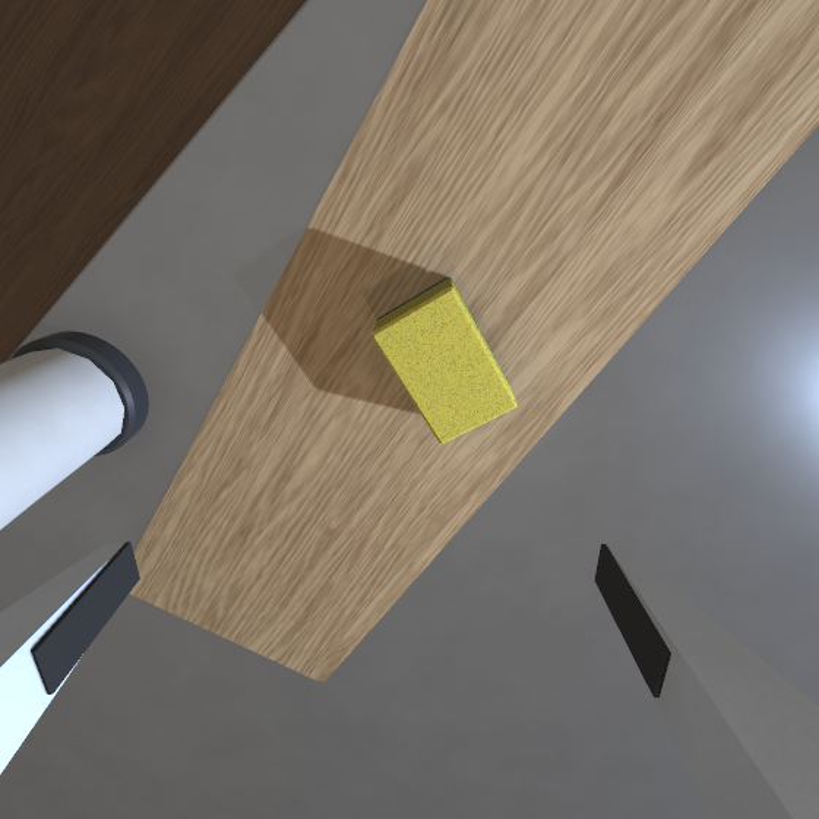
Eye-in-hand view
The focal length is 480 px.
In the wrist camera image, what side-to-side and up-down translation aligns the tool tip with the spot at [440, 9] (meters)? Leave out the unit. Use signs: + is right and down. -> (+0.026, -0.176)
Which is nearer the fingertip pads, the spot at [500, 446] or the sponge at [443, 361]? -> sponge at [443, 361]
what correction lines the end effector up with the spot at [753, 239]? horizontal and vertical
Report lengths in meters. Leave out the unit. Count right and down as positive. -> (+0.219, -0.062)
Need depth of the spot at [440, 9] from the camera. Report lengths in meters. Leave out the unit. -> 0.253
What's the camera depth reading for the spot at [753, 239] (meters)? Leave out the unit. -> 0.293
